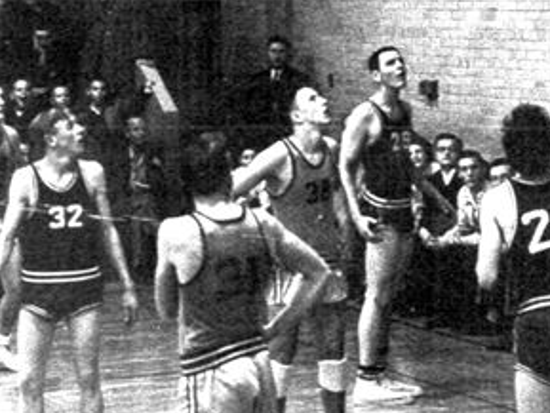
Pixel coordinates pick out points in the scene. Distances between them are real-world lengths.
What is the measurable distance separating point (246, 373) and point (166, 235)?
582 millimetres

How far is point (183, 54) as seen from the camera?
19.9 meters

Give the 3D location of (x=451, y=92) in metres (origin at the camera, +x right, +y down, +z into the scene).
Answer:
(1.51, -0.97, 16.23)

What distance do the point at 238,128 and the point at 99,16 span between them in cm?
214

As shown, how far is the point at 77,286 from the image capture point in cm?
926

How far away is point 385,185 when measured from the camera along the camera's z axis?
451 inches

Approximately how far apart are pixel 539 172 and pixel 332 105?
10.7m

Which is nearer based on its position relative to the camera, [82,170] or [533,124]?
[533,124]

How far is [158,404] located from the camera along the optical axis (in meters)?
12.0

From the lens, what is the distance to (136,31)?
19.4 m

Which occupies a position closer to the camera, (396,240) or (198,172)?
(198,172)

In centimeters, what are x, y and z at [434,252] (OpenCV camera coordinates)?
(126, 36, 1509)

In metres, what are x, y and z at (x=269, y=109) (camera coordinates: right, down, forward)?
(-0.05, -0.91, 17.88)

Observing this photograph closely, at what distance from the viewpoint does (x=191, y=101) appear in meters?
19.5

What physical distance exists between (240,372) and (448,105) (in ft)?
31.8

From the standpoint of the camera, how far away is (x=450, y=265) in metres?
15.0

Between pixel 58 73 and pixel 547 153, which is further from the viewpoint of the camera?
pixel 58 73

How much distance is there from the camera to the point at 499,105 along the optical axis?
15626mm

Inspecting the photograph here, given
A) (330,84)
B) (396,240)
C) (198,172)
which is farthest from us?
(330,84)

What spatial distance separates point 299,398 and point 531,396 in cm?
485

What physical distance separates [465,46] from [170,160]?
339 cm

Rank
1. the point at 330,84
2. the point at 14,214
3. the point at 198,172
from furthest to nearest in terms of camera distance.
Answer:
1. the point at 330,84
2. the point at 14,214
3. the point at 198,172

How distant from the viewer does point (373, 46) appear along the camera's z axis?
17.4m
